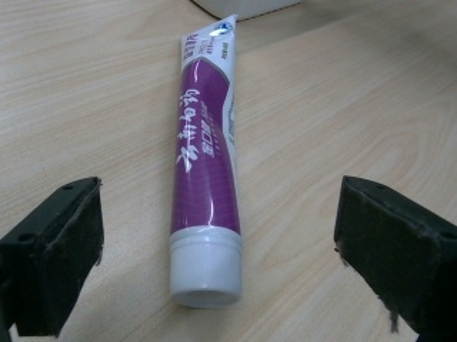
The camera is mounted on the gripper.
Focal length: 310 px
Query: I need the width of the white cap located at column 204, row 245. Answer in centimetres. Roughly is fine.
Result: About 3 centimetres
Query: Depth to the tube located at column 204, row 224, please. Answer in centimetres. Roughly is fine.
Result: About 12 centimetres
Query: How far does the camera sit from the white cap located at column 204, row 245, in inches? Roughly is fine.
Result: About 5 inches
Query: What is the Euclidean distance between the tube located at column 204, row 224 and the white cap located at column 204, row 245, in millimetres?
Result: About 8 millimetres
